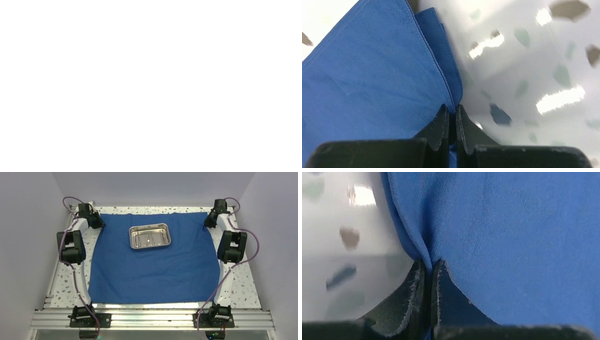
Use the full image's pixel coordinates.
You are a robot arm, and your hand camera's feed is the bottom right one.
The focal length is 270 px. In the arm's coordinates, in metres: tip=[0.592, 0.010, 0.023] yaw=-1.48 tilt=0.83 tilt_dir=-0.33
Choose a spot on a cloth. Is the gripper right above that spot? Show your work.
Cloth: at (513, 202)
Spot straight below the gripper: (430, 261)
Gap right in the picture ~ 0.055 m
Gap up in the picture ~ 0.032 m
Picture right, in the arm's axes = (cos(yaw), sin(yaw)) = (cos(-1.48), sin(-1.48)) = (0.091, -0.996)
Picture up, in the arm's axes = (-sin(yaw), cos(yaw)) = (0.996, 0.091)
Move = gap right * picture right + gap up * picture up = 0.055 * (0.091, -0.996) + 0.032 * (0.996, 0.091) = (0.037, -0.052) m
Goal = tip + move = (0.592, 0.010) + (0.037, -0.052) = (0.629, -0.042) m
Distance to move = sqrt(0.037**2 + (-0.052)**2) = 0.064 m
Lined up (within 0.02 m)? 0.064 >= 0.02, so no
